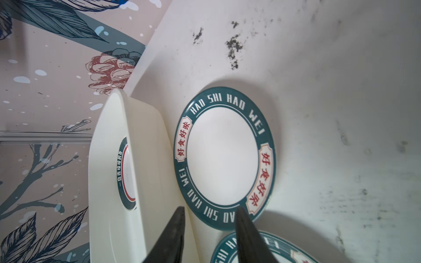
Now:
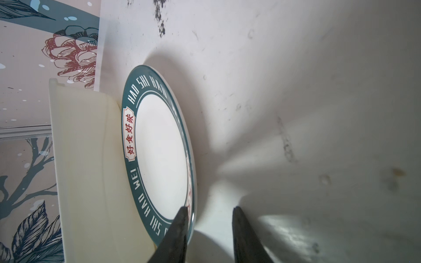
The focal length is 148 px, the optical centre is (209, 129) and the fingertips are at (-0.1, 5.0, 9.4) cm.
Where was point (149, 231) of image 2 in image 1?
[203, 219]
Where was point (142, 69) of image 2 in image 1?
[220, 89]
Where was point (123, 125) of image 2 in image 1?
[177, 131]
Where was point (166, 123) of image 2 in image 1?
[232, 128]
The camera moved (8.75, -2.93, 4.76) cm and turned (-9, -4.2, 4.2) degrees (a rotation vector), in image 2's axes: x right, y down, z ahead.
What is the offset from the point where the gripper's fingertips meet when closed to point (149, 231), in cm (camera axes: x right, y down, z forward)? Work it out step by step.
Match in image 1: (203, 219)
Lens distortion: small
Without the rotation = (203, 219) rotated by (9, 4.2, -4.2) degrees = (219, 190)
Disparity in x = 219 − 149 = 70 px
Pixels from centre = 219 − 209 = 10 px
Depth = (focal length × move right − pixels from centre × move ahead) / disparity = (148 × 8.75 − 10 × 4.76) / 70 = (1295 − 47.6) / 70 = 1247.4 / 70 = 17.8 cm
Right of the camera ≈ -7.3 cm
Down from the camera ≈ 11.5 cm
Offset = (right, down, depth) − fingertips = (-7.3, 11.5, 17.8) − (-0.1, 5.0, 9.4) = (-7.2, 6.5, 8.4) cm
Between the fingers? no
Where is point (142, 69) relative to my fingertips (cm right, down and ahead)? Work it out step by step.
Match in image 1: (220, 89)
Lens distortion: small
Without the rotation = (220, 89) rotated by (9, 4.2, -4.2) degrees = (228, 61)
Disparity in x = 228 − 142 = 86 px
Pixels from centre = 228 − 209 = 19 px
Depth = (focal length × move right − pixels from centre × move ahead) / disparity = (148 × 8.75 − 19 × 4.76) / 86 = (1295 − 90.44) / 86 = 1204.56 / 86 = 14.0 cm
Right of the camera ≈ -6.4 cm
Down from the camera ≈ -5.3 cm
Offset = (right, down, depth) − fingertips = (-6.4, -5.3, 14.0) − (-0.1, 5.0, 9.4) = (-6.3, -10.3, 4.6) cm
Between the fingers? no
